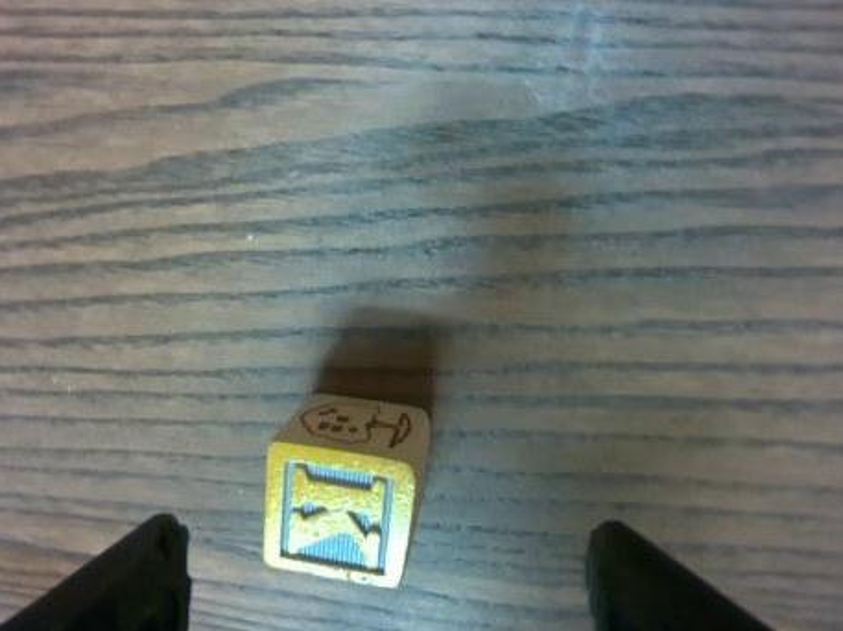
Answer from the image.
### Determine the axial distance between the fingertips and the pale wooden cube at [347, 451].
About 2.7 centimeters.

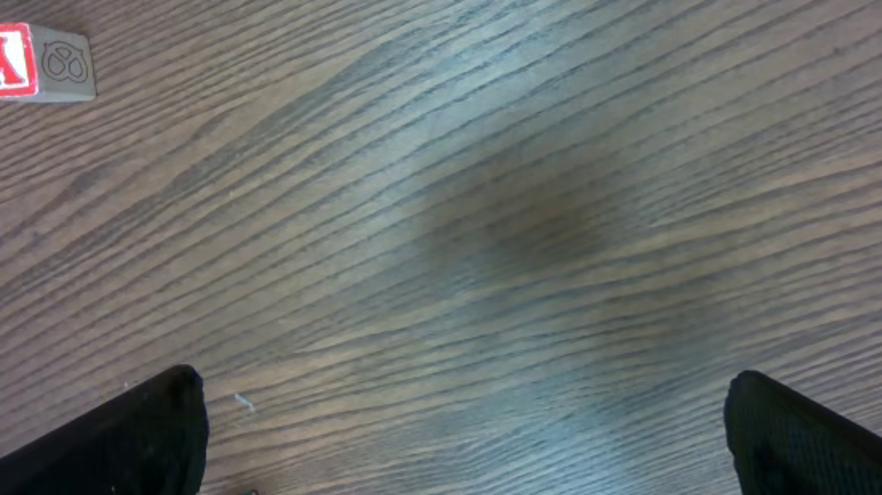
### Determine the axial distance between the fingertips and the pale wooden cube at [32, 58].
About 14.8 centimeters.

